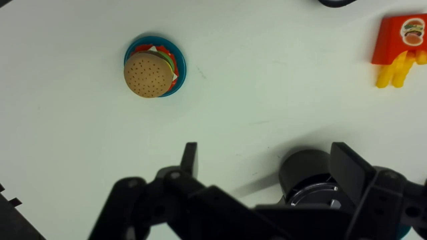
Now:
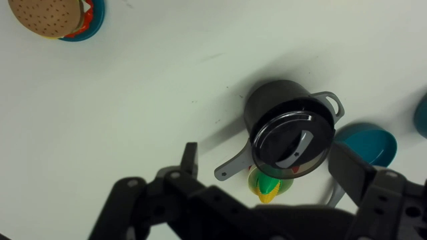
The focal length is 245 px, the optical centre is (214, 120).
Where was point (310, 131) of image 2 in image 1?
[338, 201]
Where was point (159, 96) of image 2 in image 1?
[211, 147]
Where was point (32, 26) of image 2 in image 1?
[136, 90]
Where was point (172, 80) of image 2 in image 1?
[224, 136]
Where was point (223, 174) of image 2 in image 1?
hidden
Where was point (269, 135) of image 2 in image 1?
[303, 199]
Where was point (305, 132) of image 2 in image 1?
[334, 200]
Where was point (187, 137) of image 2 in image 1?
[227, 182]
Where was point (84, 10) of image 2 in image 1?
[173, 80]
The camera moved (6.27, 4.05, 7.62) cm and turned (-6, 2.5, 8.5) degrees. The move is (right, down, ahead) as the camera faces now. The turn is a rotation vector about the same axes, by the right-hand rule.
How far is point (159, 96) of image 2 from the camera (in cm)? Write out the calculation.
Same point in image 1: (211, 147)
Lens distortion: small
With the camera's turn undone = (211, 147) rotated by (6, -2.5, -8.5) degrees = (202, 122)
Parallax in x = 202 - 159 = 43 px
Pixels from centre = 202 - 214 = -12 px
Depth = (focal length * move right - pixels from centre * move ahead) / parallax = (245 * 6.27 - (-12) * 7.62) / 43 = (1536.15 - (-91.44)) / 43 = 1627.59 / 43 = 37.9 cm
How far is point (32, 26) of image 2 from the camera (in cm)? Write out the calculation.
Same point in image 1: (136, 90)
Lens distortion: small
With the camera's turn undone = (136, 90) rotated by (6, -2.5, -8.5) degrees = (117, 76)
Parallax in x = 117 - 32 = 85 px
Pixels from centre = 117 - 214 = -97 px
Depth = (focal length * move right - pixels from centre * move ahead) / parallax = (245 * 6.27 - (-97) * 7.62) / 85 = (1536.15 - (-739.14)) / 85 = 2275.29 / 85 = 26.8 cm
